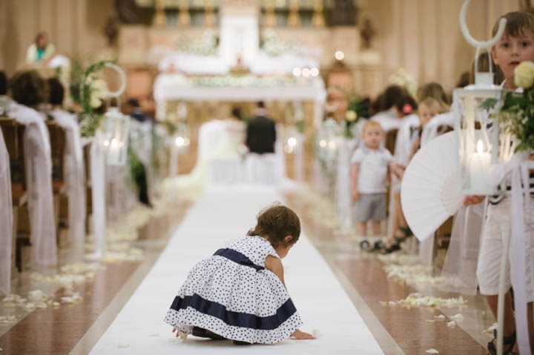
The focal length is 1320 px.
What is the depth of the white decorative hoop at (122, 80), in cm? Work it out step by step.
Edge pixels: (113, 63), (116, 97)
True size ≈ 30.4 cm
Apparent size = √((116 - 113)² + (97 - 63)²) = 34 px
Distance from the camera = focal length × true size / apparent size = 1320 × 30.4 / 34 = 1180.2 cm
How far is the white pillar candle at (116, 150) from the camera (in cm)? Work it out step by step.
Edge pixels: (115, 138), (115, 165)
True size ≈ 24.4 cm
Apparent size = 165 - 138 = 27 px
Distance from the camera = focal length × true size / apparent size = 1320 × 24.4 / 27 = 1192.9 cm
